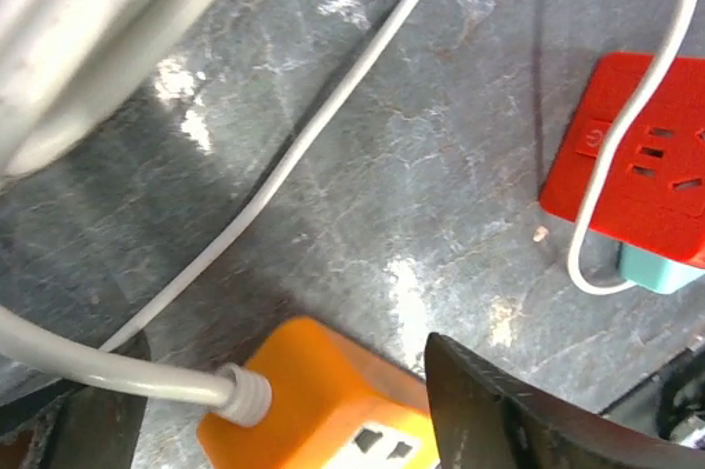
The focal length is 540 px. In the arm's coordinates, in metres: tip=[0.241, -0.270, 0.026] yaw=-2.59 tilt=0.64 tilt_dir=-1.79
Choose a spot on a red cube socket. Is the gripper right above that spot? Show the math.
Red cube socket: at (661, 204)
Where the gripper would land: (284, 350)
Error right in the image ~ 0.123 m
Error up in the image ~ 0.031 m
Image right, in the arm's axes = (cos(yaw), sin(yaw)) = (cos(-2.59), sin(-2.59)) = (-0.852, -0.524)
Image up, in the arm's axes = (-sin(yaw), cos(yaw)) = (0.524, -0.852)
Move = error right * image right + error up * image up = 0.123 * (-0.852, -0.524) + 0.031 * (0.524, -0.852) = (-0.089, -0.091) m
Goal = tip + move = (0.241, -0.270) + (-0.089, -0.091) = (0.152, -0.361) m
Distance to move = sqrt((-0.089)**2 + (-0.091)**2) = 0.127 m
Lined up (within 0.02 m)? 0.127 >= 0.02, so no
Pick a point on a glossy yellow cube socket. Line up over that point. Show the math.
Glossy yellow cube socket: at (340, 464)
Where the gripper would land: (284, 350)
Error right in the image ~ 0.005 m
Error up in the image ~ -0.024 m
Image right, in the arm's axes = (cos(yaw), sin(yaw)) = (cos(-2.59), sin(-2.59)) = (-0.852, -0.524)
Image up, in the arm's axes = (-sin(yaw), cos(yaw)) = (0.524, -0.852)
Move = error right * image right + error up * image up = 0.005 * (-0.852, -0.524) + (-0.024) * (0.524, -0.852) = (-0.017, 0.018) m
Goal = tip + move = (0.241, -0.270) + (-0.017, 0.018) = (0.224, -0.252) m
Distance to move = sqrt((-0.017)**2 + 0.018**2) = 0.025 m
Lined up to begin with (within 0.02 m)? 0.025 >= 0.02, so no
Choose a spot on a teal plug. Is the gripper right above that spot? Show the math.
Teal plug: at (656, 273)
Where the gripper would land: (284, 350)
Error right in the image ~ 0.185 m
Error up in the image ~ -0.016 m, ignoring height (the point only appears above the landing spot because of the viewpoint)
Image right, in the arm's axes = (cos(yaw), sin(yaw)) = (cos(-2.59), sin(-2.59)) = (-0.852, -0.524)
Image up, in the arm's axes = (-sin(yaw), cos(yaw)) = (0.524, -0.852)
Move = error right * image right + error up * image up = 0.185 * (-0.852, -0.524) + (-0.016) * (0.524, -0.852) = (-0.166, -0.083) m
Goal = tip + move = (0.241, -0.270) + (-0.166, -0.083) = (0.075, -0.353) m
Distance to move = sqrt((-0.166)**2 + (-0.083)**2) = 0.186 m
Lined up (within 0.02 m)? 0.186 >= 0.02, so no
